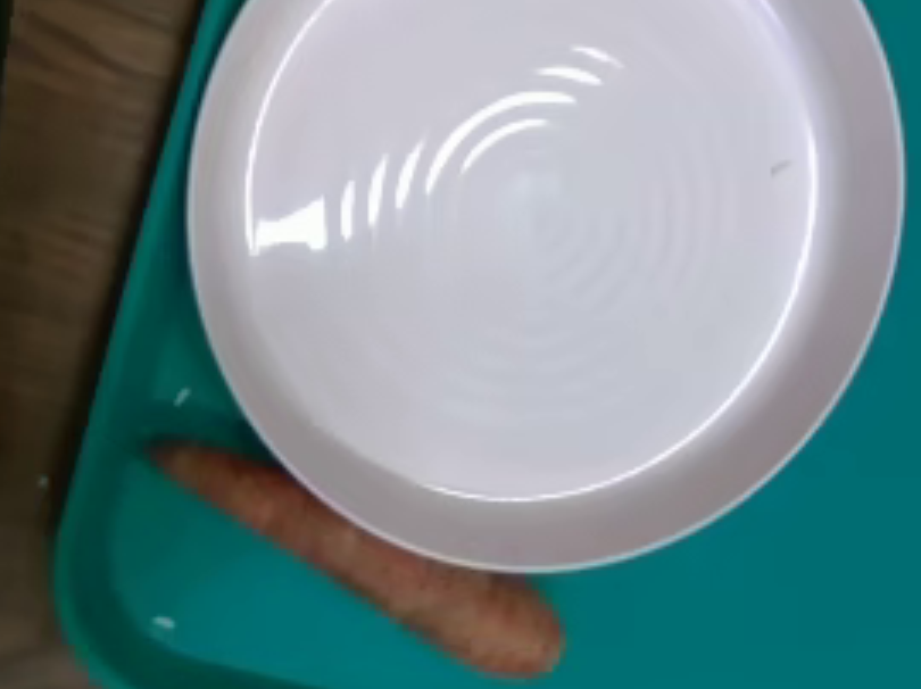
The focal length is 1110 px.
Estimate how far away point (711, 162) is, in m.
0.296
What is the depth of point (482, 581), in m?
0.294
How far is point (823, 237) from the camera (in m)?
0.300
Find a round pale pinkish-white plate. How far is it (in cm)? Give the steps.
Location: (547, 199)
Endpoints: (189, 194), (902, 194)
Apparent size = 902 - 189 = 713 px
Real size ≈ 18.6 cm
Depth = focal length * real size / apparent size = 1110 * 18.6 / 713 = 29.0 cm
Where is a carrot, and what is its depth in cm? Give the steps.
Location: (486, 619)
Endpoints: (150, 450), (556, 653)
Apparent size = sqrt((556 - 150)^2 + (653 - 450)^2) = 454 px
Real size ≈ 12.1 cm
Depth = focal length * real size / apparent size = 1110 * 12.1 / 454 = 29.6 cm
